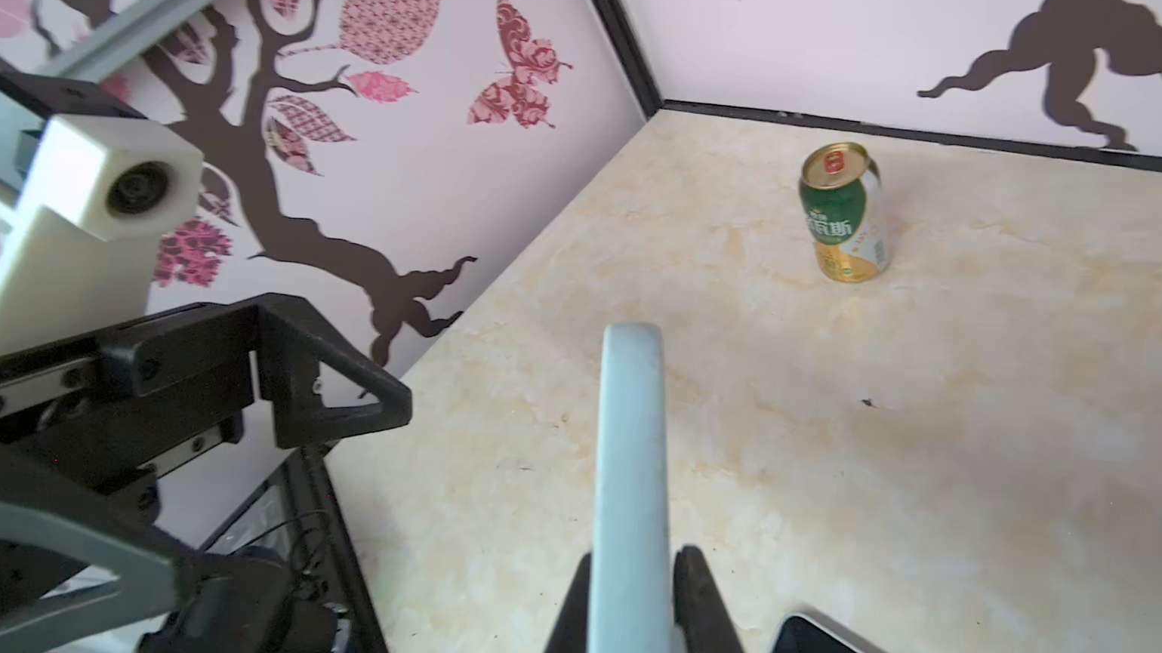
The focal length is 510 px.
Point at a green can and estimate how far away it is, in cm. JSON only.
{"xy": [841, 187], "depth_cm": 40.9}
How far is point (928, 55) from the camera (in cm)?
54.2
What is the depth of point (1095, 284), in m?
0.389
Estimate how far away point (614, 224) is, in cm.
71.5
